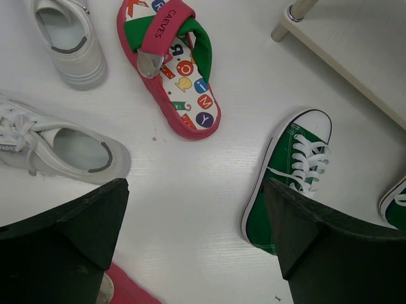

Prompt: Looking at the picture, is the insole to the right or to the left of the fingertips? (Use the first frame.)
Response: left

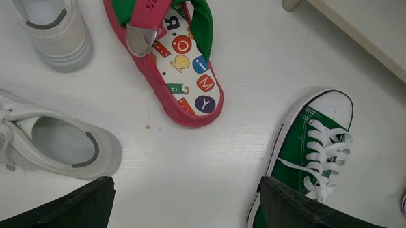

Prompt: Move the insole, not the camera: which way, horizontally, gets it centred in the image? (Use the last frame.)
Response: right

